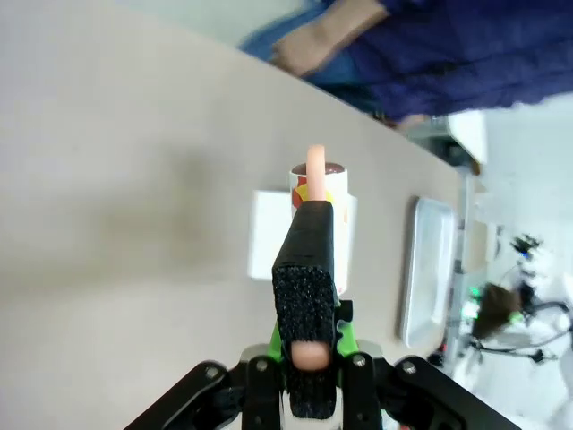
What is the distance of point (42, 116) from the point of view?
20.5cm

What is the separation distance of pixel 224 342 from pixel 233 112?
26.2cm

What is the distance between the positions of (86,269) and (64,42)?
0.202 meters

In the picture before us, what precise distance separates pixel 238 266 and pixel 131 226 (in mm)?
135

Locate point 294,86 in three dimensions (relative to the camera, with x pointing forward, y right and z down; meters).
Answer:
(0.412, 0.010, -0.179)

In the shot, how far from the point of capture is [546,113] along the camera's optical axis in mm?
2727

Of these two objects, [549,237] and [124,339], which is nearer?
[124,339]

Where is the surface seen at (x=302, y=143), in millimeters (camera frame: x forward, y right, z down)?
(430, 21, -103)

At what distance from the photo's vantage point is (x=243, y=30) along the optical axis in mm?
1357

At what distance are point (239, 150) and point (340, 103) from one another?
21.7cm

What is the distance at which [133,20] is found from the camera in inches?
9.73

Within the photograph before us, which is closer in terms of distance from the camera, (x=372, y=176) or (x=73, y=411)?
(x=73, y=411)

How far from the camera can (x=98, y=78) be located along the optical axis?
0.235 meters

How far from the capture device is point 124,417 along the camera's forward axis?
0.860 feet

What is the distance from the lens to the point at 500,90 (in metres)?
0.440

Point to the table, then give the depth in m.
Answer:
[107, 178], 0.255 m

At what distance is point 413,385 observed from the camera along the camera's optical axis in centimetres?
8.7

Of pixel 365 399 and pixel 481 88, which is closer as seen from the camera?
pixel 365 399
